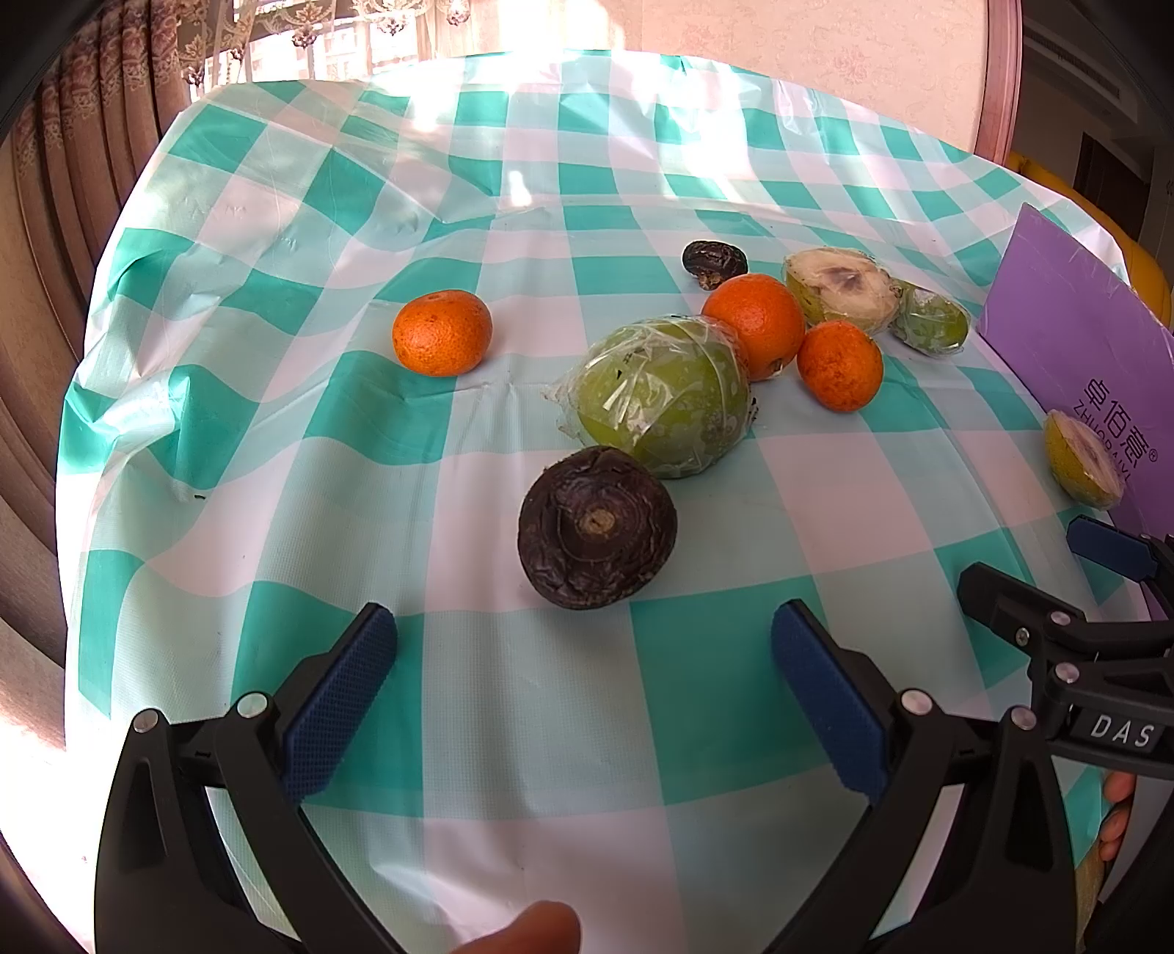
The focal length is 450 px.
With only the camera's flash lighting them and equally reflective surfaces, which should I tell someone will look dimmer, the dark brown wrinkled round fruit at pixel 596,525 or the small dark dried fruit at pixel 715,263?
=> the small dark dried fruit
Suppose one were moved onto the camera's line of sight to the other, both keeping their distances. Which of the small dark dried fruit at pixel 715,263 or the green fruit at pixel 662,392 would be blocked?
=> the small dark dried fruit
